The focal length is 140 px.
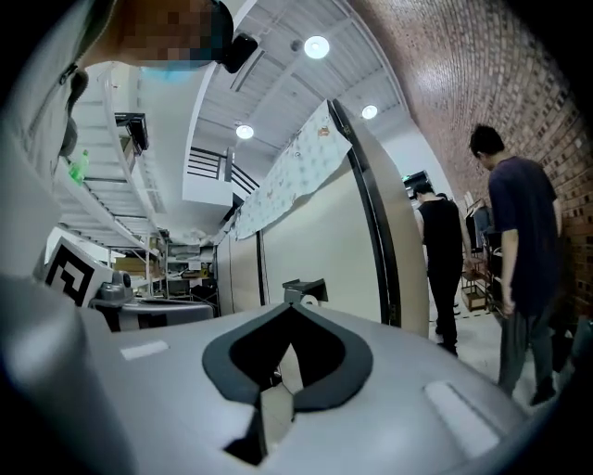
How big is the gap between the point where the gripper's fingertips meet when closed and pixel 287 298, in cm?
50.7

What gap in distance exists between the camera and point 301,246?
2.216 feet

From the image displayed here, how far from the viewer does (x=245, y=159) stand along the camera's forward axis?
4.510m

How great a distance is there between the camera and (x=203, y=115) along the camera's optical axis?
3124mm

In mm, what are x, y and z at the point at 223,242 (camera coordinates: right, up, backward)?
(-1093, -132, -2046)

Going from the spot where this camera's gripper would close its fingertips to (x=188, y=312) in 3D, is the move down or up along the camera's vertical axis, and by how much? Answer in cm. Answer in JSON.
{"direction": "down", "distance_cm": 2.8}

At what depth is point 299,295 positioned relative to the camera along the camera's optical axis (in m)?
0.492

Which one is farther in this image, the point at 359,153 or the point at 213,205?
the point at 213,205

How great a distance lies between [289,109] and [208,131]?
2779mm

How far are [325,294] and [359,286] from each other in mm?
164

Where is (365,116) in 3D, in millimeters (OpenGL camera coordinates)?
(2443, 4014, -3622)

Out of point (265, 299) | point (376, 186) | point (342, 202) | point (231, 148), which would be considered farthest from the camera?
point (231, 148)

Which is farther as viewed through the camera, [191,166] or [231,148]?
[231,148]

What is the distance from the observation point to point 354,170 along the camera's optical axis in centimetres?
42.4

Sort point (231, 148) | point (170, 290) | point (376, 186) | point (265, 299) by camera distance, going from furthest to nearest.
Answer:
point (231, 148) > point (170, 290) > point (265, 299) > point (376, 186)

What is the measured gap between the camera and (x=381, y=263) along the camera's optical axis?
355mm

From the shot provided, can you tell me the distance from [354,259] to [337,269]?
3.24 inches

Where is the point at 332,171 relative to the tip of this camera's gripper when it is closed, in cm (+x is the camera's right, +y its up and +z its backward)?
(14.5, 28.0, -36.3)

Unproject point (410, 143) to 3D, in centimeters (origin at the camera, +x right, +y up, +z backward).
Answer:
(358.4, 278.1, -308.1)

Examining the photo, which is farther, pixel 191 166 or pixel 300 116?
pixel 300 116

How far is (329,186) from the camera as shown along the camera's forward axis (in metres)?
0.520

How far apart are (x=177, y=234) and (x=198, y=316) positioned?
3853mm

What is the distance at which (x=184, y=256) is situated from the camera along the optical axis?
284.1cm

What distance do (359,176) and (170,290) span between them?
400.6 cm

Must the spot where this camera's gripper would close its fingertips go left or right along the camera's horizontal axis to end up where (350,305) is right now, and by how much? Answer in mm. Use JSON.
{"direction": "right", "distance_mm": 200}

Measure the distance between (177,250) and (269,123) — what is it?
15.243 ft

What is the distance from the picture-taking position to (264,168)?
16.050 feet
